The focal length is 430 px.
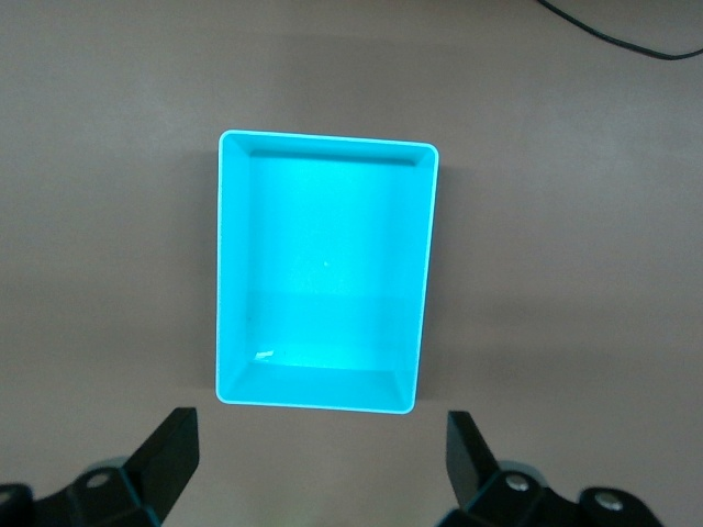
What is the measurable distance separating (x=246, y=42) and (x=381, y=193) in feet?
0.847

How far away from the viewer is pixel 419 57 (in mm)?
541

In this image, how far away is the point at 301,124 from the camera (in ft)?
1.817

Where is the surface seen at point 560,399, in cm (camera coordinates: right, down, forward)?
(30.1, 19.5, 61.5)

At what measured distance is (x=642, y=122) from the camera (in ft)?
1.817

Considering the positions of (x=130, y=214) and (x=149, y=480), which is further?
(x=130, y=214)

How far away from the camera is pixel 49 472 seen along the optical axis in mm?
634

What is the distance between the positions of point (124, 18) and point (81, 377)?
0.493 meters

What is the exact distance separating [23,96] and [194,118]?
0.223 meters

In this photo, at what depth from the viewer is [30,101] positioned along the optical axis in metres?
0.549

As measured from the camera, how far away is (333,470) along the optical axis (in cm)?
63.4

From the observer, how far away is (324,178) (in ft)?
1.840

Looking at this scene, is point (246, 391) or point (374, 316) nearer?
point (246, 391)

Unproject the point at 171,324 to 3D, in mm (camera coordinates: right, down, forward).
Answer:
(-257, 84, 597)

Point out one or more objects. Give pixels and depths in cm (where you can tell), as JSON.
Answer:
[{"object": "cyan bin", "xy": [327, 141], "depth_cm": 46.3}, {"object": "cable", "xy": [613, 41]}]

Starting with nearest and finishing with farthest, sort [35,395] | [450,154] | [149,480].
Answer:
[149,480] → [450,154] → [35,395]

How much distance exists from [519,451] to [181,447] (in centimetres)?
61.7

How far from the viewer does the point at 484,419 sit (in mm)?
620
